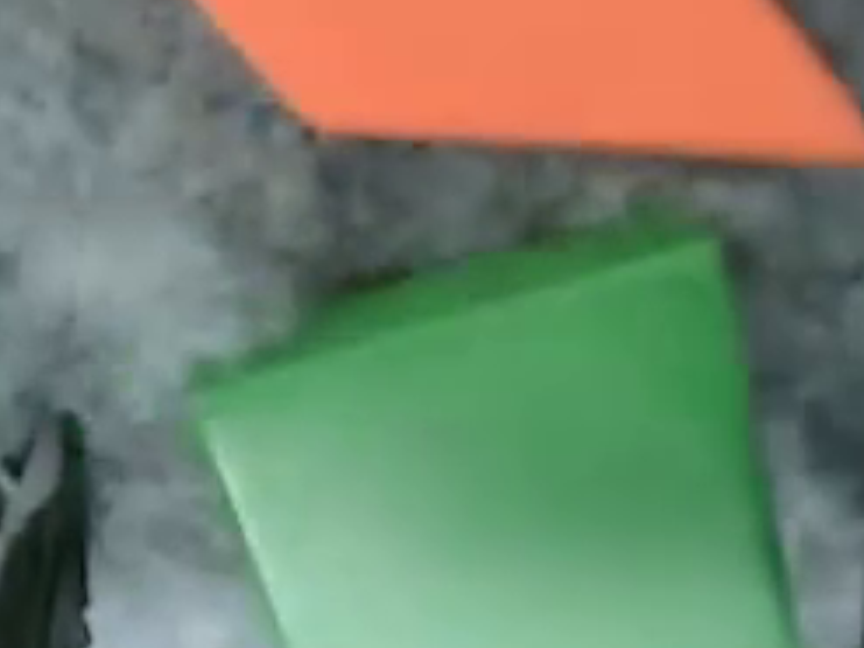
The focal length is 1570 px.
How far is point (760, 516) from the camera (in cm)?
10.2
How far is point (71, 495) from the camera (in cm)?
11.1
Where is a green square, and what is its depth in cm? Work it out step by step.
Location: (498, 541)
Opposite edges: (252, 564), (754, 438)
Span in the image = √((754 − 252)² + (564 − 438)²) = 518 px
Actual span ≈ 3.3 cm
Depth = focal length × actual span ÷ span in the image = 1570 × 3.3 ÷ 518 = 10.0 cm
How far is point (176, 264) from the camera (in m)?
0.108
